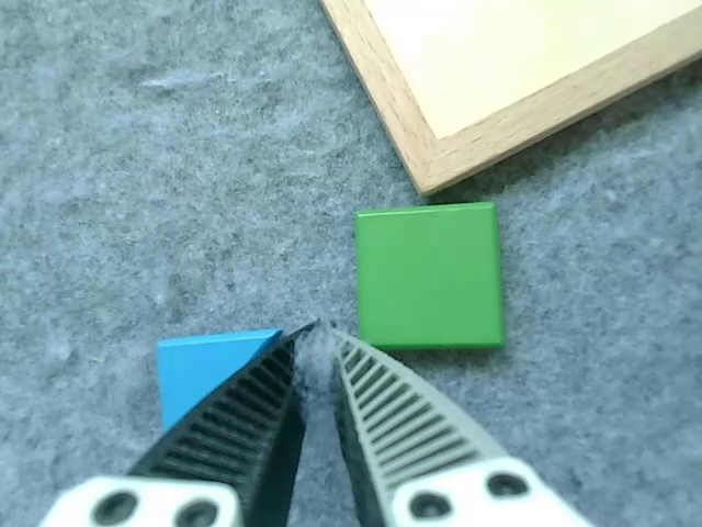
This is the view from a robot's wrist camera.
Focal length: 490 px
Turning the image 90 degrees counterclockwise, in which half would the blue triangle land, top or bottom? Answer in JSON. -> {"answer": "bottom"}
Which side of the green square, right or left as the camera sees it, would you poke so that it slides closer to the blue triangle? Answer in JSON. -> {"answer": "right"}
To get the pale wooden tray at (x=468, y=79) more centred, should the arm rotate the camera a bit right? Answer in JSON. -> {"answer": "yes"}
